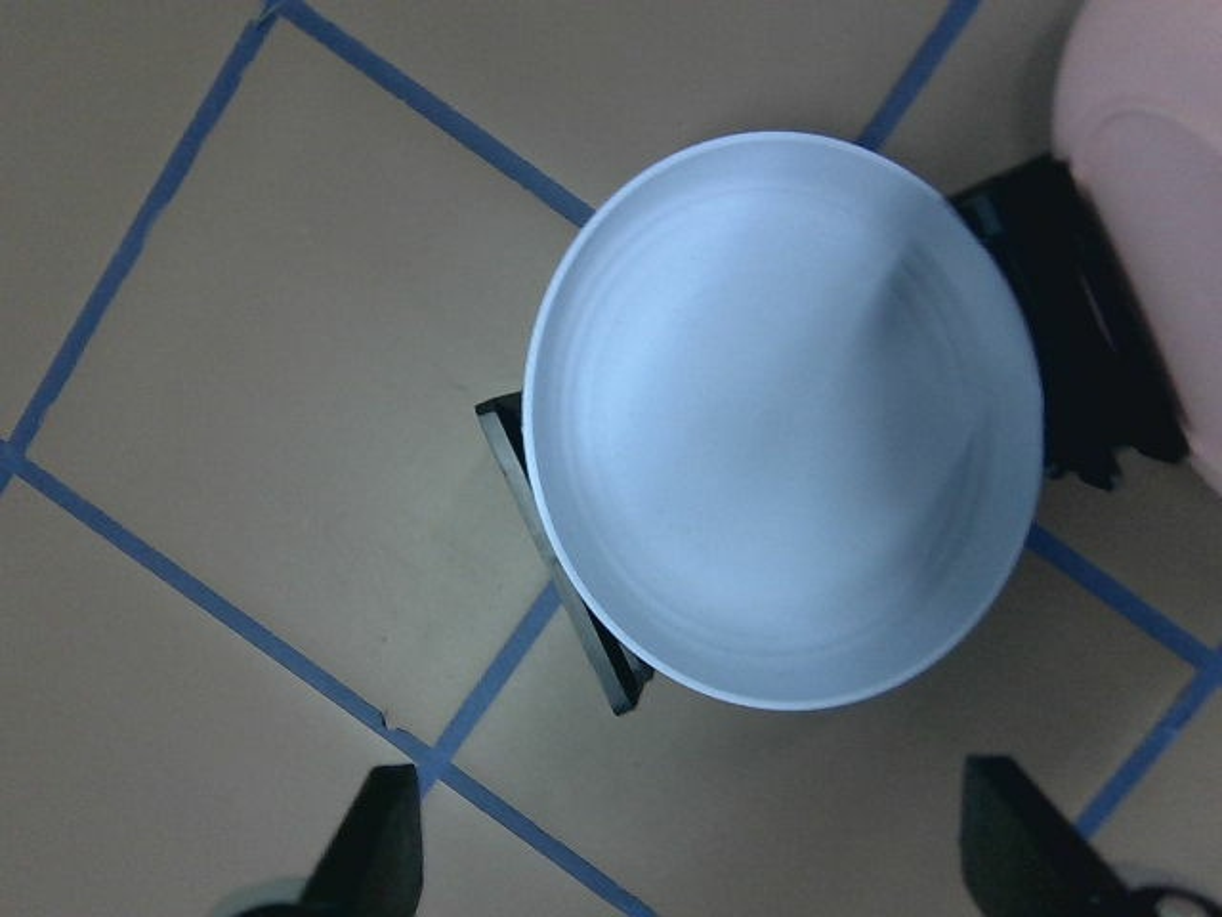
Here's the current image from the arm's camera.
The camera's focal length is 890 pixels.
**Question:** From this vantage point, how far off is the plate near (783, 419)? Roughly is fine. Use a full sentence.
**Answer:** Seen from the camera, the plate near (783, 419) lies at a depth of 34cm.

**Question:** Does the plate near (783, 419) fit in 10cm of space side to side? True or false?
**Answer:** False.

